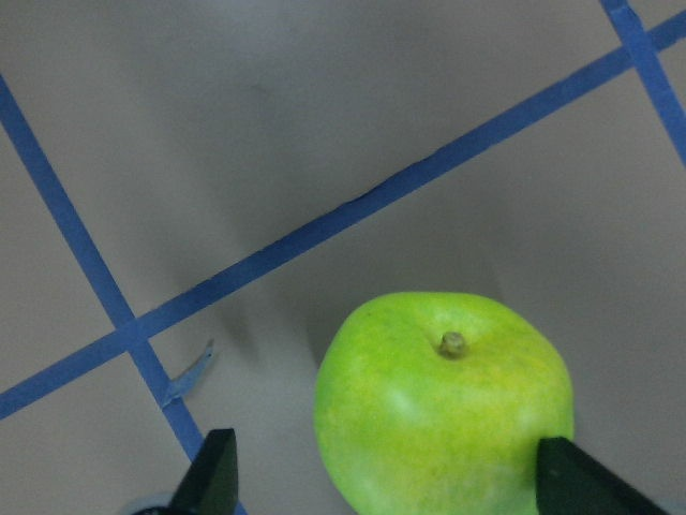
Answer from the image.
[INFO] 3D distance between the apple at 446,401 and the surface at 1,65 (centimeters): 21.7
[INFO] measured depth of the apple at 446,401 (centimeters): 14.4
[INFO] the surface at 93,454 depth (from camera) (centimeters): 20.9
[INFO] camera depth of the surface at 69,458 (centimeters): 20.9
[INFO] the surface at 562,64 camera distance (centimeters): 19.9
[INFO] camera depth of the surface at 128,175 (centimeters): 20.4
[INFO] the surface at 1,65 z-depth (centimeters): 20.3
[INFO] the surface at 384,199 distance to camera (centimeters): 20.3
